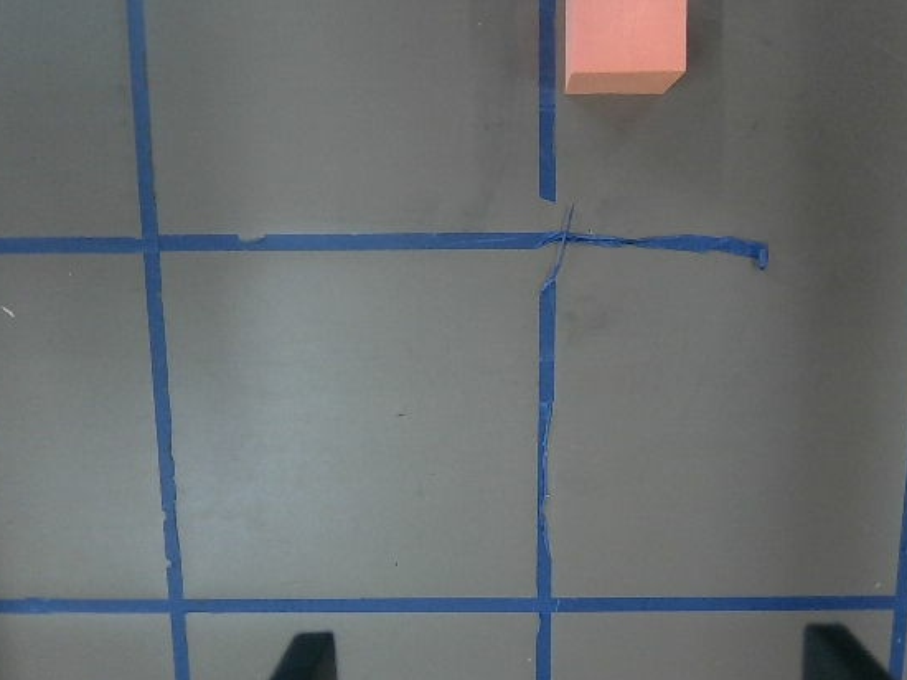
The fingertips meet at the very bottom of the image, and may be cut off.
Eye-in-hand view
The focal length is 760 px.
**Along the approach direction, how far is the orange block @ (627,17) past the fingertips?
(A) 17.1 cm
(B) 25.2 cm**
B

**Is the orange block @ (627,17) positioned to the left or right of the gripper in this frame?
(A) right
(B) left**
A

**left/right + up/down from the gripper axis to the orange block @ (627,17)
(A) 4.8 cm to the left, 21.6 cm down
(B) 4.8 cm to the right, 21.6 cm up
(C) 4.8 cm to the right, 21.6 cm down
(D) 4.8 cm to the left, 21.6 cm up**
B

